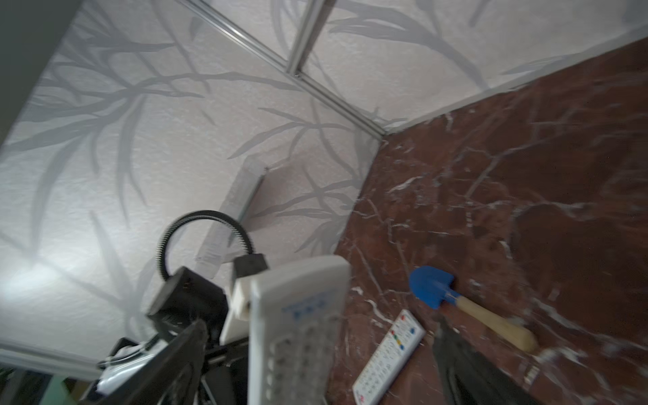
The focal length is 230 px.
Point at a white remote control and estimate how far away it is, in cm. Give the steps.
Location: (406, 333)
Edges: (374, 352), (400, 369)
Size in pixels = √((400 − 374)² + (369 − 352)²) = 31 px
True size ≈ 5.3 cm
Distance = focal length × true size ÷ size in pixels = 230 × 5.3 ÷ 31 = 39.3 cm
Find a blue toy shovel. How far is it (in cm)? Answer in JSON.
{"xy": [430, 280], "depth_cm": 39.9}
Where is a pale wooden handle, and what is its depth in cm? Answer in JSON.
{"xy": [518, 335], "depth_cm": 25.5}
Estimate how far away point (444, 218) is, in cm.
43.7
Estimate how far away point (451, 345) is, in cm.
7.9
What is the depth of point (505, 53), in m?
0.422
